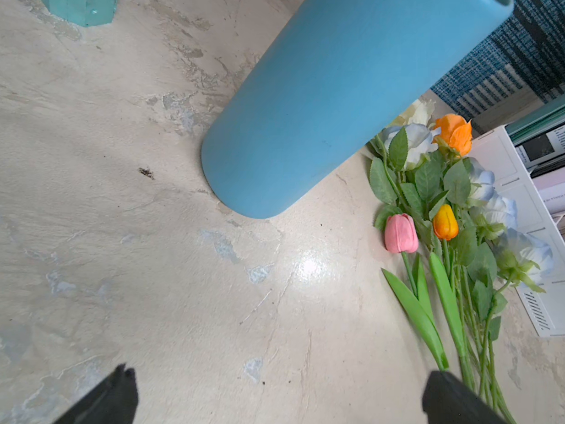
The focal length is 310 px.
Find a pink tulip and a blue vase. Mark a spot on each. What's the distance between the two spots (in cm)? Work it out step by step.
Pink tulip: at (400, 236), depth ≈ 34.8 cm
Blue vase: at (397, 12), depth ≈ 12.7 cm
Gap in the image plane ≈ 13.3 cm
Depth gap = 34.8 − 12.7 = 22.1 cm
Straight-line distance = √(gap in the image plane² + depth gap²) = √(13.3² + 22.1²) = 25.8 cm
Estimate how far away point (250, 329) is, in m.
0.247
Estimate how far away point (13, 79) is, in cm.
21.4
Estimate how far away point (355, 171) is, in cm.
38.5
